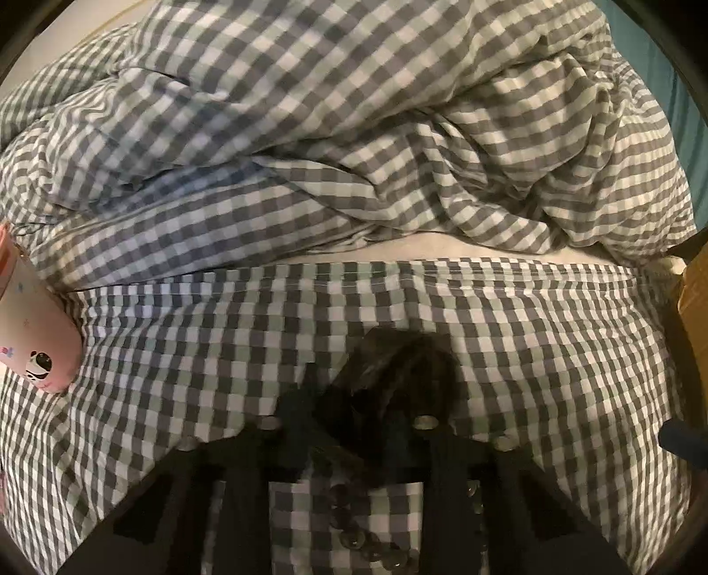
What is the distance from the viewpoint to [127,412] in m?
0.12

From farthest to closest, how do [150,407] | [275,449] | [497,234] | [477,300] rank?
[497,234], [477,300], [150,407], [275,449]

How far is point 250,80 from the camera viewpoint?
0.327 feet

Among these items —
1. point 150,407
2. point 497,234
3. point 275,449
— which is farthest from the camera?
point 497,234

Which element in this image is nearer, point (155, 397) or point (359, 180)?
point (155, 397)

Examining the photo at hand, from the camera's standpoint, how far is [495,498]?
48mm

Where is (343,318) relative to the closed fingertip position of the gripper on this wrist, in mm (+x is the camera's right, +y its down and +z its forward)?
(0, -25, 33)

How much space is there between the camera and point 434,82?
0.11 metres

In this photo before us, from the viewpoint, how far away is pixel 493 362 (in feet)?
0.47

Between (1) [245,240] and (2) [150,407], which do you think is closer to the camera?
(2) [150,407]

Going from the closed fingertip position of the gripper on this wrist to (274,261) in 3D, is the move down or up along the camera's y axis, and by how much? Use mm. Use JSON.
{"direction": "up", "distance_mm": 64}

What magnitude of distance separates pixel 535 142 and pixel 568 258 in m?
0.12

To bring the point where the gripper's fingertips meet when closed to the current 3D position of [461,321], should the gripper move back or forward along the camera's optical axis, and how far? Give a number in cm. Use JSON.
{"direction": "forward", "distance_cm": 3.0}

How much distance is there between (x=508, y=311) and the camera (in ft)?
0.54

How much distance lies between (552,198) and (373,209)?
15.4cm

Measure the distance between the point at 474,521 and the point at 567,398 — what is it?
0.462 feet

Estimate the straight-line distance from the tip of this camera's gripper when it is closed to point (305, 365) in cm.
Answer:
2.6

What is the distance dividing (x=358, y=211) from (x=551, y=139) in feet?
0.52

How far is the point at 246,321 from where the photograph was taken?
0.530 feet

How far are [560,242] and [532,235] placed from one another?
0.114 ft

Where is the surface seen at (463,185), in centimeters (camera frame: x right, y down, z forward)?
(9.4, -9.2, 18.6)

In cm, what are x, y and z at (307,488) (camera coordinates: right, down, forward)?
(-1.7, 8.9, 10.8)

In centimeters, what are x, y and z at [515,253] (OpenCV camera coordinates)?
(14.7, -4.3, 19.8)

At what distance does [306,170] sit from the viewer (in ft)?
0.52

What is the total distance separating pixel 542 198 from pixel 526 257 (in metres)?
0.06

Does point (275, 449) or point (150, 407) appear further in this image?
point (150, 407)

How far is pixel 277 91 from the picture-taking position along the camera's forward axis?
109 mm
